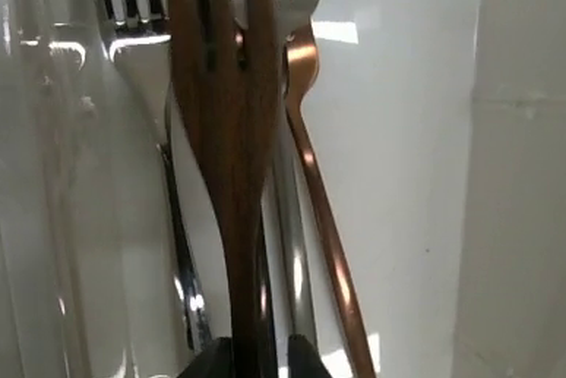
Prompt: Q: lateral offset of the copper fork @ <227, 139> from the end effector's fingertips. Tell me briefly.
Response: Should be 0.007 m to the left.

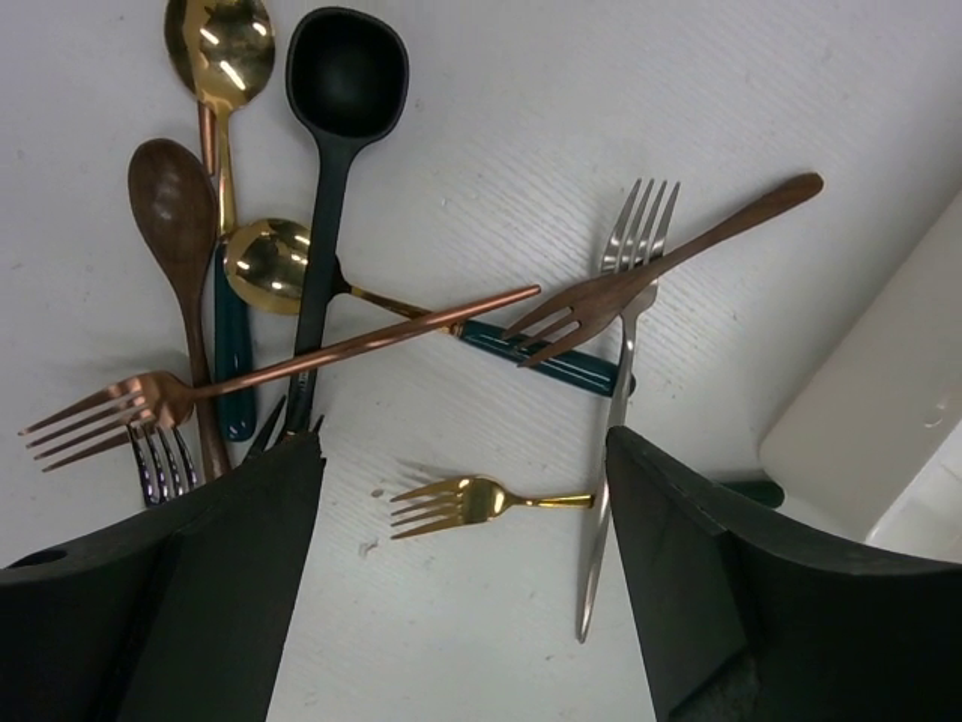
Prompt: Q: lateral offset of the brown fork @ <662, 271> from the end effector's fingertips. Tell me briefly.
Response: Should be 0.084 m to the right.

